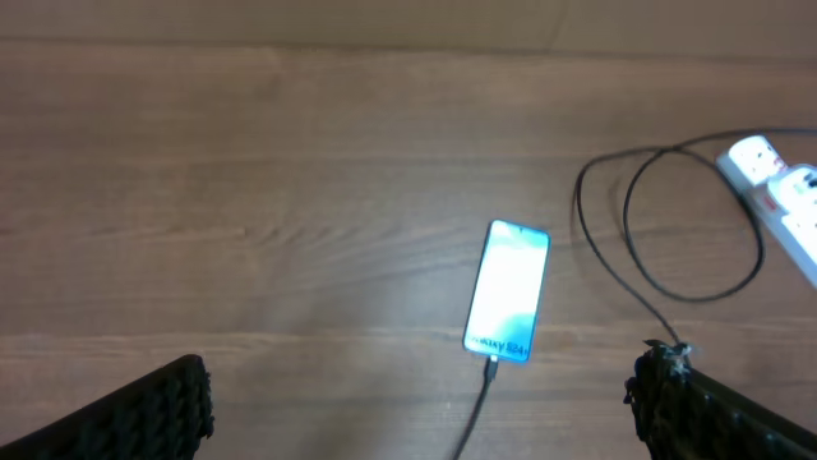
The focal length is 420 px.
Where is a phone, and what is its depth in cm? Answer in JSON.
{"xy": [501, 327], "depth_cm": 47.2}
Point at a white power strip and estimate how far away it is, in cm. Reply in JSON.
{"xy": [775, 185], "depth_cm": 49.6}
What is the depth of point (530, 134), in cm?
55.0
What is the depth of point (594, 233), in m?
0.520
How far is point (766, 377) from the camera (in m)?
0.487
